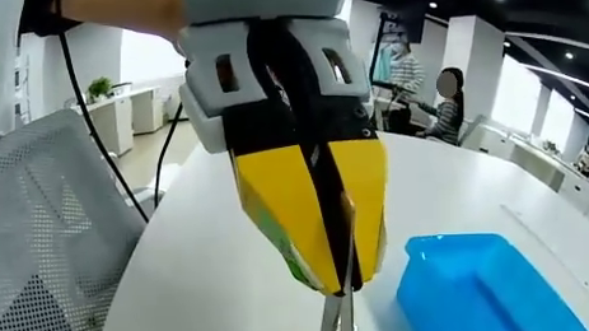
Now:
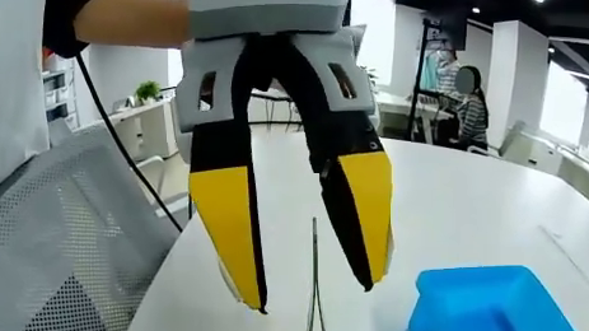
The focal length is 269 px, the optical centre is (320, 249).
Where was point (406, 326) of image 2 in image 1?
[395, 294]
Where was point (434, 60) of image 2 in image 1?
[388, 53]
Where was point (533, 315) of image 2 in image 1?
[511, 278]
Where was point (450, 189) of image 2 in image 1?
[412, 172]
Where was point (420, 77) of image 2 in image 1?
[374, 68]
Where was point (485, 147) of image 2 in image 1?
[437, 136]
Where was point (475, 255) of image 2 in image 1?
[445, 230]
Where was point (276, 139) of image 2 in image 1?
hidden
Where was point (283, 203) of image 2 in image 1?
hidden
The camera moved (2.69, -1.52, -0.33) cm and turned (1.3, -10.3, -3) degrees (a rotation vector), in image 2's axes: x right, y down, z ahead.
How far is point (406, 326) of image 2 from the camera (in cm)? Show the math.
Match in image 1: (395, 294)
Lens distortion: too large to triangulate
Depth ≈ 20.3 cm
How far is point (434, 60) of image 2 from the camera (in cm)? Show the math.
Match in image 1: (388, 53)
Lens distortion: too large to triangulate
Depth ≈ 143.2 cm
